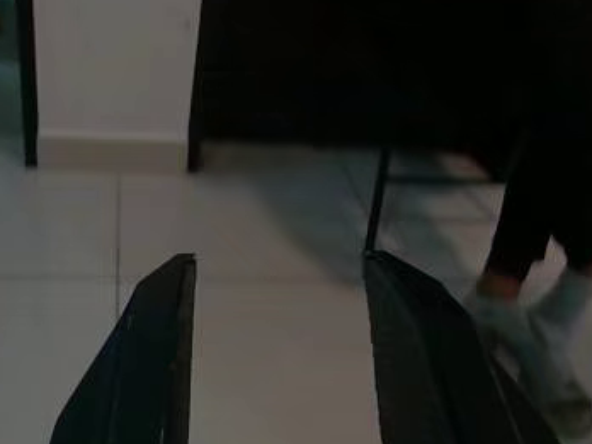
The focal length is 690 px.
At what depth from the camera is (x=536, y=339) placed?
47.63 inches

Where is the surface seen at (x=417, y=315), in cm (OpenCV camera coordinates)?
(1.5, 1.1, 8.9)

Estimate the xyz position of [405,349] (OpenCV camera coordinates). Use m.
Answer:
(0.013, 0.016, 0.090)

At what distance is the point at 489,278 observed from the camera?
4.078ft

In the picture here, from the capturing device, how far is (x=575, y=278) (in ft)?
4.002

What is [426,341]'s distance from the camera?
3.33 inches

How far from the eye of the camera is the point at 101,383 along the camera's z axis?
0.077 metres

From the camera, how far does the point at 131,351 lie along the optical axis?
0.080 m

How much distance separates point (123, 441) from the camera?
6.9 centimetres

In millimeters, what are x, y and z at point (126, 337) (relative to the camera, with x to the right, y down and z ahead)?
(-20, 14, 82)

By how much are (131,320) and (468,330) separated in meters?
0.041

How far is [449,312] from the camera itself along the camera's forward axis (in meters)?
0.090

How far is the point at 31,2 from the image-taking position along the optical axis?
3.912 feet
